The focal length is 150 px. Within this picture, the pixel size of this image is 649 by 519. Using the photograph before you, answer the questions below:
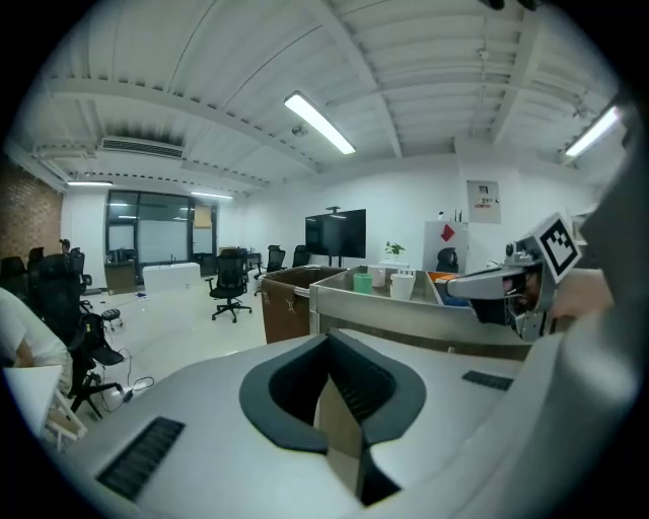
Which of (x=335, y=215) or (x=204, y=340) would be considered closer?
(x=204, y=340)

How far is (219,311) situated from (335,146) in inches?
129.24

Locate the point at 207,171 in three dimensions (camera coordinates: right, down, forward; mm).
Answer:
(-2606, -1875, 2602)

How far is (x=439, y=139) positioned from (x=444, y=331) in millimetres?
2810

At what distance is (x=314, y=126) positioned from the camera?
1.353 m

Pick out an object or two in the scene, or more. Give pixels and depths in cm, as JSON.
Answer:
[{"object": "cup", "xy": [362, 282], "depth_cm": 47.1}]

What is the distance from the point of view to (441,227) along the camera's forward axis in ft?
4.923

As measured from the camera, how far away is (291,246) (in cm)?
350.0

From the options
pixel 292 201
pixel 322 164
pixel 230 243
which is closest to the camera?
pixel 322 164

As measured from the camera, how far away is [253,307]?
248.0cm

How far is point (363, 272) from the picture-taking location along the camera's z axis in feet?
2.505

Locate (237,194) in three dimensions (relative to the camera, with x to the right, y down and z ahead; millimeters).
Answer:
(-2858, -2041, 4352)

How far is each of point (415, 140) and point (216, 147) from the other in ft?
10.995

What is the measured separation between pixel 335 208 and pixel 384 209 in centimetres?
80.7

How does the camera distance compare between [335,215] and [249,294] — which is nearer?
[335,215]

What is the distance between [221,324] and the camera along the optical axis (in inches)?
71.61

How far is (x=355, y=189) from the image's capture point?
260.5 cm

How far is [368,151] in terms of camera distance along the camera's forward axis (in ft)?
7.665
